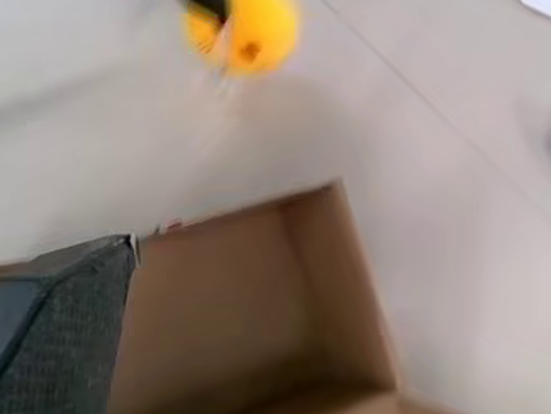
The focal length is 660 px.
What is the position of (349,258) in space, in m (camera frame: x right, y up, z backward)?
(0.029, -0.021, -0.264)

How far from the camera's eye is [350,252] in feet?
0.859

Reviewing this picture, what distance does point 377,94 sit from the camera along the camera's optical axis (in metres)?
0.463

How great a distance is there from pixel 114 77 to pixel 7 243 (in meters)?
0.143

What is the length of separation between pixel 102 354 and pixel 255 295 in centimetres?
20.5

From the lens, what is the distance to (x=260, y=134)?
0.418 m

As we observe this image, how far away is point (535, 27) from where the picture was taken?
21.78 inches

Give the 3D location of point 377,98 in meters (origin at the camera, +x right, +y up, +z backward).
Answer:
(0.072, 0.077, -0.461)

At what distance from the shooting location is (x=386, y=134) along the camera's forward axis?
43.4cm

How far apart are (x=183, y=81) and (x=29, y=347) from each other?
0.392m

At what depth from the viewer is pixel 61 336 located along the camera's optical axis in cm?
7.6

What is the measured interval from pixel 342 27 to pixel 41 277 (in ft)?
1.560

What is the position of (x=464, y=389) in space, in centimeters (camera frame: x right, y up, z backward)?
(8.9, -8.6, -30.6)

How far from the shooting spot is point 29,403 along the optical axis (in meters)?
0.069

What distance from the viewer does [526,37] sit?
0.540m

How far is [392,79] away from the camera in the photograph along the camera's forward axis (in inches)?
18.83

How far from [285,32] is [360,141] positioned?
8.4cm

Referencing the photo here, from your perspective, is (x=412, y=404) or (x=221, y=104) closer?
(x=412, y=404)

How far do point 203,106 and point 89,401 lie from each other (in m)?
0.356
